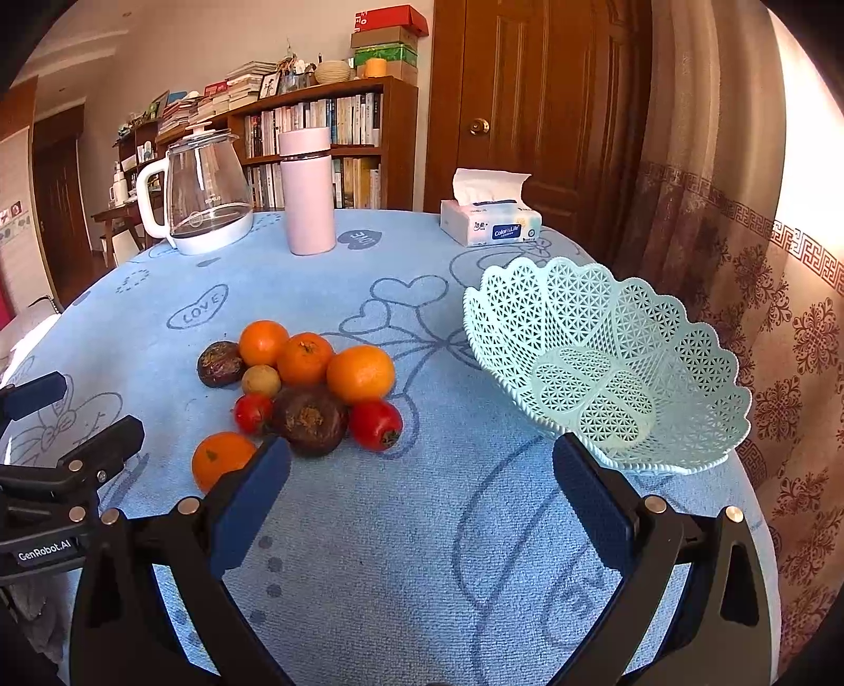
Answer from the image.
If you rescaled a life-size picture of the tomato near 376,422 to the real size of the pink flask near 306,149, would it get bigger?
yes
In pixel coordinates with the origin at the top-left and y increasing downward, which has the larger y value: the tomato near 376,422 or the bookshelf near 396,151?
the tomato
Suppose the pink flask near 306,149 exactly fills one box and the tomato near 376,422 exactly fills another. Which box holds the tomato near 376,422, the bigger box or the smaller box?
the smaller box
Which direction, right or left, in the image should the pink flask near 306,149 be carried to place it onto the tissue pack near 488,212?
right
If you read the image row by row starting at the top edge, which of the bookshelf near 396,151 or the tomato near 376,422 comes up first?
the bookshelf
